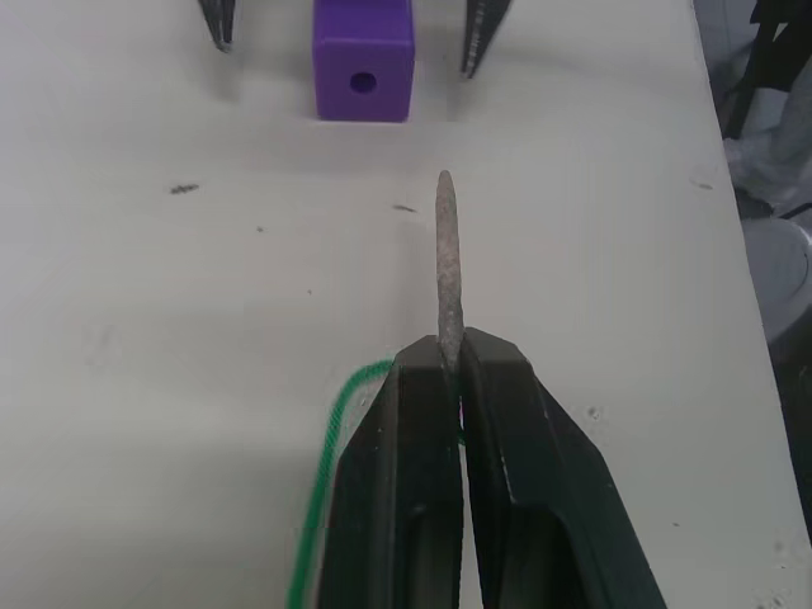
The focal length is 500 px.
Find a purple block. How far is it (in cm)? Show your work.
Location: (362, 37)
Endpoints: (314, 60), (414, 60)
Span in pixels = 414 - 314 = 100 px
Actual span ≈ 2.8 cm
Depth = focal length * actual span / span in pixels = 500 * 2.8 / 100 = 14.0 cm
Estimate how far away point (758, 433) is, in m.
0.122
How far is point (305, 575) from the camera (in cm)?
9.8
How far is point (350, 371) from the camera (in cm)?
12.3
